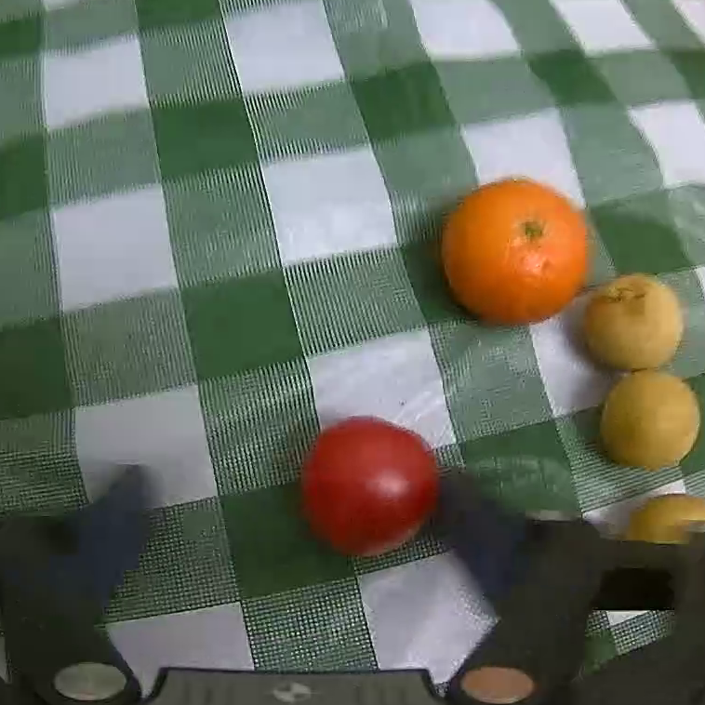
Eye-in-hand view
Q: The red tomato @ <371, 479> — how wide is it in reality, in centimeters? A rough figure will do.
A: 3
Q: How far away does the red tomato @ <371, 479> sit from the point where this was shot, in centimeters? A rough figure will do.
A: 14
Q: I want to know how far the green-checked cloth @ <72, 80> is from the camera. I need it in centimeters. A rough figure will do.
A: 20
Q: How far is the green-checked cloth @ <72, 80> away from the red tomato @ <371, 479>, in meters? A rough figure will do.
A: 0.15
